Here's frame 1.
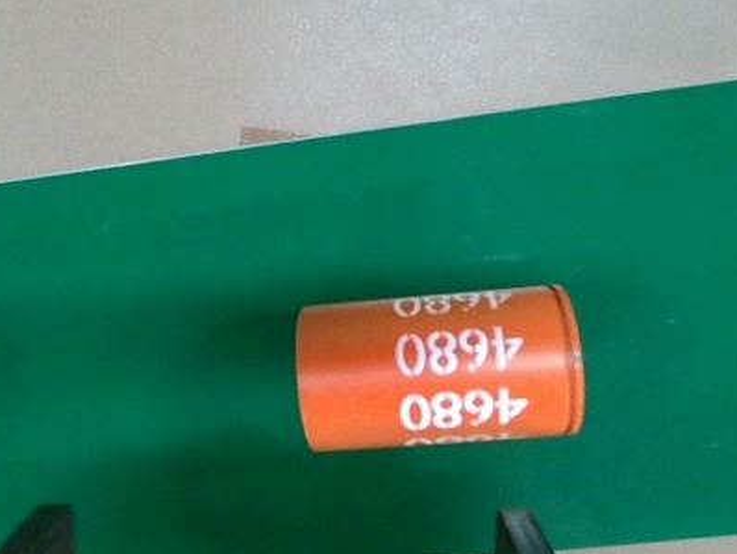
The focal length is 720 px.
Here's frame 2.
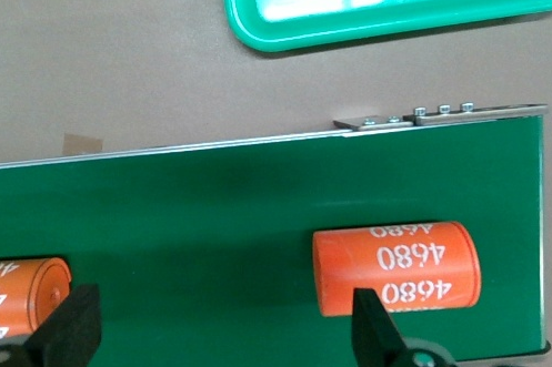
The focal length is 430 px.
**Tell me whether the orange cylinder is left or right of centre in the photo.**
Right.

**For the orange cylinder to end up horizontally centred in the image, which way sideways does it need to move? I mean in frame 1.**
Left.

